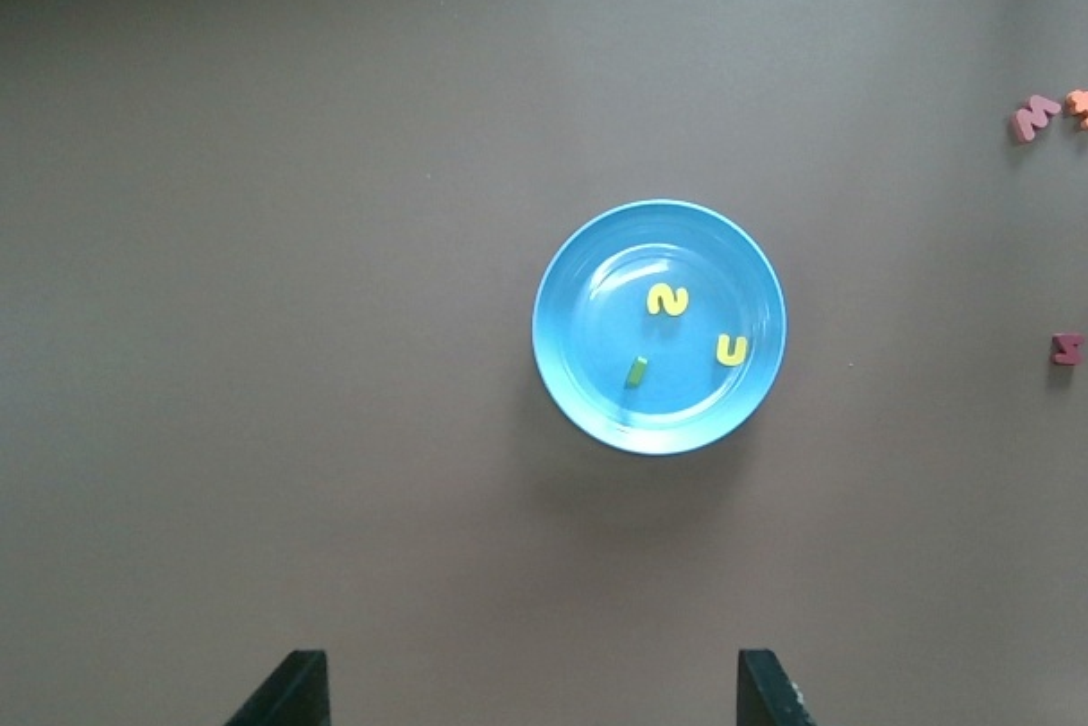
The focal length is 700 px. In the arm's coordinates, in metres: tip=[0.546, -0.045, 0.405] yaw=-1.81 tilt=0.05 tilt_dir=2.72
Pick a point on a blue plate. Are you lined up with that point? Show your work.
Blue plate: pixel (635, 359)
Going straight down, the gripper lands at: (571, 412)
Gap right in the image ≈ 0.052 m
Gap up in the image ≈ 0.039 m
Image right, in the arm's axes = (cos(yaw), sin(yaw)) = (cos(-1.81), sin(-1.81)) = (-0.237, -0.972)
Image up, in the arm's axes = (-sin(yaw), cos(yaw)) = (0.972, -0.237)
Move = gap right × image right + gap up × image up = 0.052 × (-0.237, -0.972) + 0.039 × (0.972, -0.237) = (0.026, -0.060) m
Goal = tip + move = (0.546, -0.045) + (0.026, -0.060) = (0.572, -0.105) m
Distance to move = √(0.026² + (-0.060)²) = 0.065 m
Lined up (within 0.02 m)? 0.065 ≥ 0.02, so no
